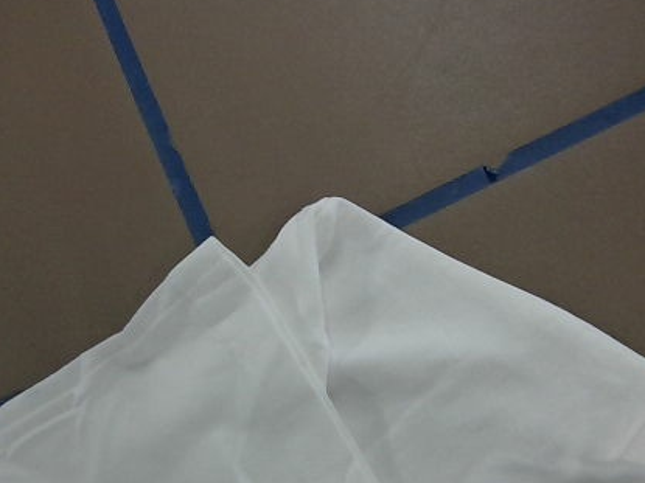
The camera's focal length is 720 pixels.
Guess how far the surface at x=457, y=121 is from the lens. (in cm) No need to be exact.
Its depth is about 32 cm.
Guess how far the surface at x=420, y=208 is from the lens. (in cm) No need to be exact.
Its depth is about 31 cm.
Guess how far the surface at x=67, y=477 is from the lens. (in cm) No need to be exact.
Its depth is about 30 cm.
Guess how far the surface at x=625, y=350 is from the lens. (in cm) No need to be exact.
Its depth is about 28 cm.
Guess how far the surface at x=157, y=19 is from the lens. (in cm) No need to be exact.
Its depth is about 37 cm.
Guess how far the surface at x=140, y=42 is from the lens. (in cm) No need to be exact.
Its depth is about 37 cm.
